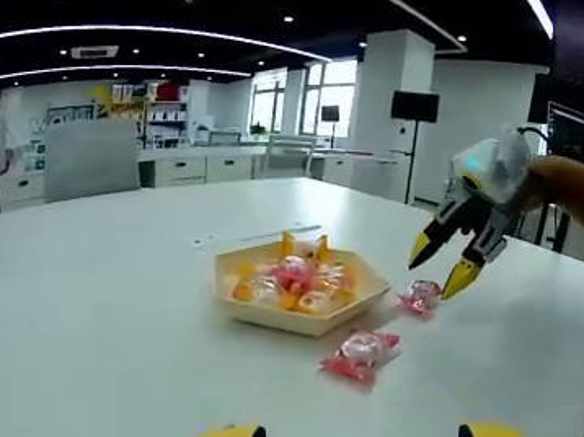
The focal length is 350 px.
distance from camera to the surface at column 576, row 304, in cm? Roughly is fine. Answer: roughly 39 centimetres
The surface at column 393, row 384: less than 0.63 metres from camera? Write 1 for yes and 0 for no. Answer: 1
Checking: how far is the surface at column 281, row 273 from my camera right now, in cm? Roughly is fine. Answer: roughly 37 centimetres
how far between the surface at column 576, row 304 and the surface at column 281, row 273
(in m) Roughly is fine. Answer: roughly 0.46 metres
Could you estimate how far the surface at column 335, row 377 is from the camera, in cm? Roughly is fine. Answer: roughly 27 centimetres
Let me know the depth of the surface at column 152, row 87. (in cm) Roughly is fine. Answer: roughly 616 centimetres
